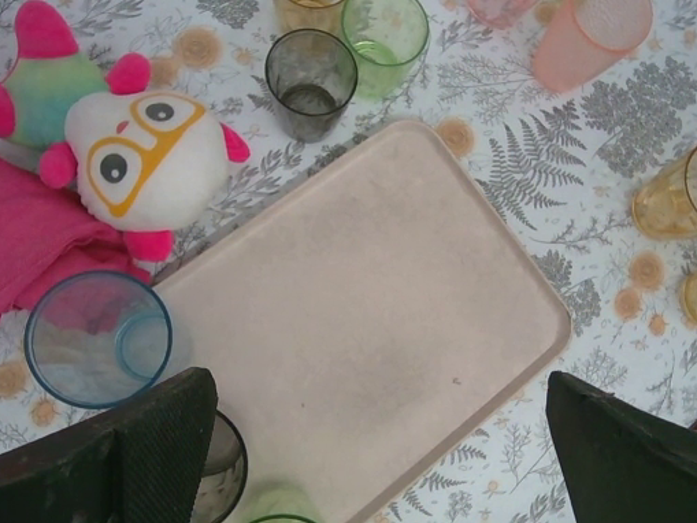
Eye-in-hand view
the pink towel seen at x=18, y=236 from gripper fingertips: 0.36 metres
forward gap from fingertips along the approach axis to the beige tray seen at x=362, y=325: 0.22 metres
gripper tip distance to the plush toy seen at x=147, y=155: 0.32 metres
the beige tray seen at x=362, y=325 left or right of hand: Left
